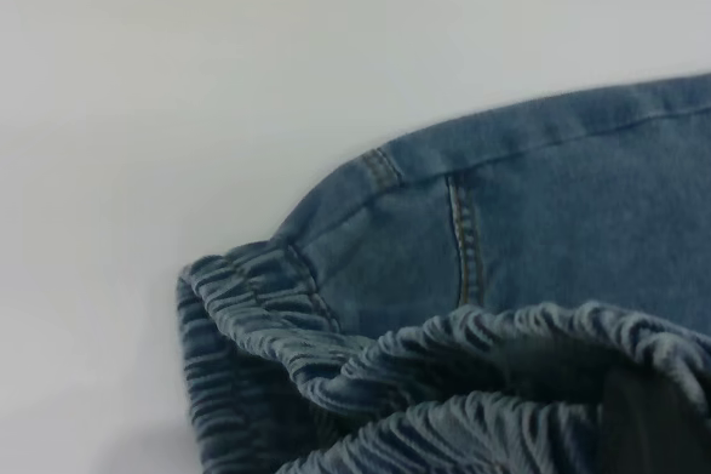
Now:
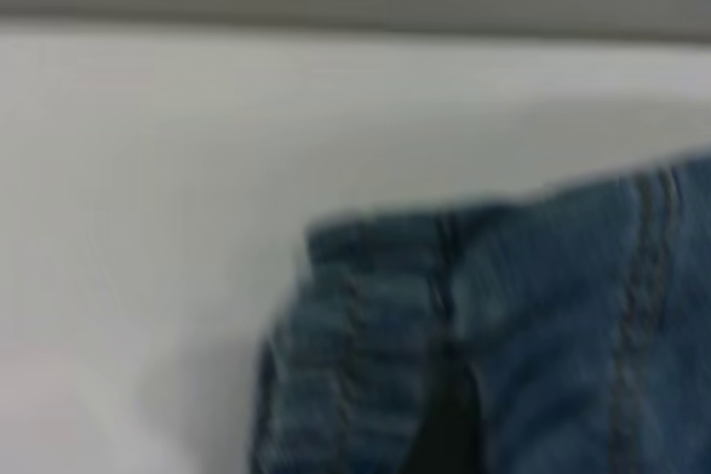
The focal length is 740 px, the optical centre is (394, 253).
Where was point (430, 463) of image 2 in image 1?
on the gripper
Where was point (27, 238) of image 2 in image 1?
out of view
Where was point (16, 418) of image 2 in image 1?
out of view
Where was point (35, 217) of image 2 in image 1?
out of view
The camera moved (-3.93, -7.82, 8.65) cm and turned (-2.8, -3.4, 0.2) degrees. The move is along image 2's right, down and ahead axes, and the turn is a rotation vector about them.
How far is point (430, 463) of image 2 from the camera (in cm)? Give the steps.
Same point in image 1: it moves with the camera, so can't triangulate
Estimated depth ~ 9.4 cm
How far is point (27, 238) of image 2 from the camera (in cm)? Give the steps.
Same point in image 1: out of view, so can't triangulate
Estimated depth ~ 22.3 cm
